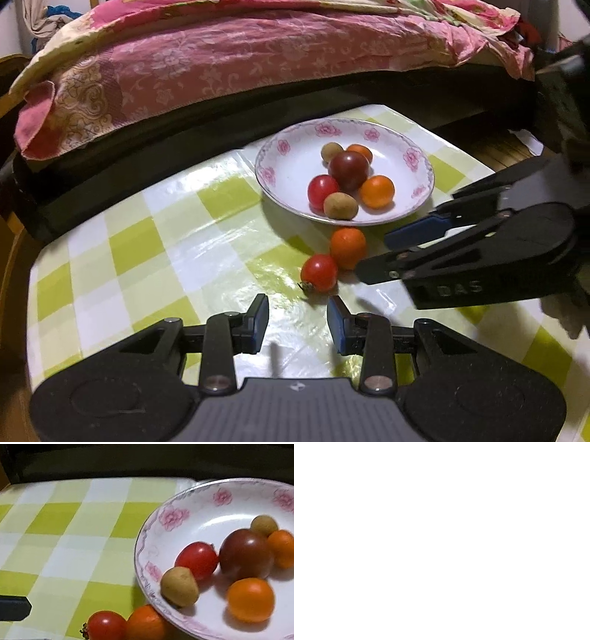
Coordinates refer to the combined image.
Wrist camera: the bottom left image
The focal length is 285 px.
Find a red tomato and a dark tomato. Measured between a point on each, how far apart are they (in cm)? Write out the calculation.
Red tomato: pixel (197, 560), depth ≈ 20.9 cm
Dark tomato: pixel (247, 554), depth ≈ 19.1 cm
Difference in the image plane ≈ 3.3 cm
Depth difference = 20.9 − 19.1 = 1.8 cm
Distance = √(difference in the image plane² + depth difference²) = √(3.3² + 1.8²) = 3.8 cm
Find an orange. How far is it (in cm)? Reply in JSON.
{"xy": [147, 628], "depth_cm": 17.9}
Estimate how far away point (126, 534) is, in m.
0.282
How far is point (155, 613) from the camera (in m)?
0.183
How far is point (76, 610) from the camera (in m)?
0.232
